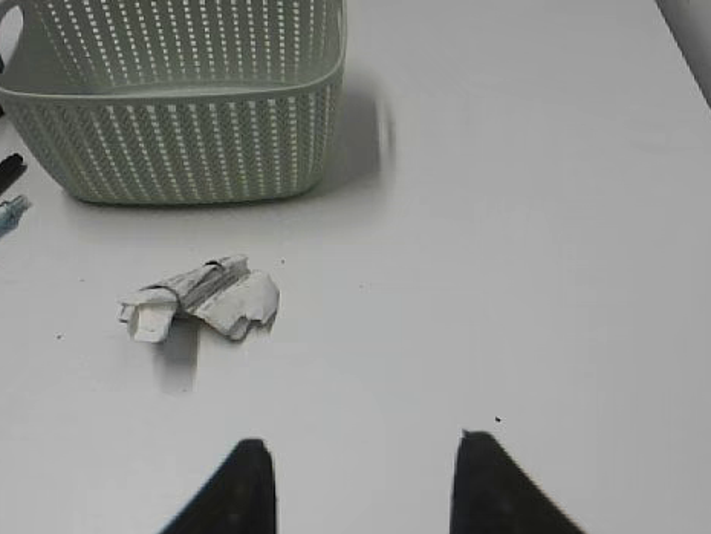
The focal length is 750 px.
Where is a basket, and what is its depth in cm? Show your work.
Location: (142, 100)
Edge pixels: (0, 102), (337, 102)
Size in the image = 337 - 0 = 337 px
Actual size ≈ 18.8 cm
Distance = focal length × actual size / size in the image = 750 × 18.8 / 337 = 41.8 cm
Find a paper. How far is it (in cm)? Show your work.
Location: (234, 297)
Edge pixels: (132, 337), (273, 282)
Size in the image = √((273 - 132)² + (337 - 282)²) = 151 px
Actual size ≈ 8.9 cm
Distance = focal length × actual size / size in the image = 750 × 8.9 / 151 = 44.2 cm
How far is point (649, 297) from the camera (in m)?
0.443
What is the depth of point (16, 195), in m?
0.500
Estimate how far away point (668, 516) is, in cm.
36.0
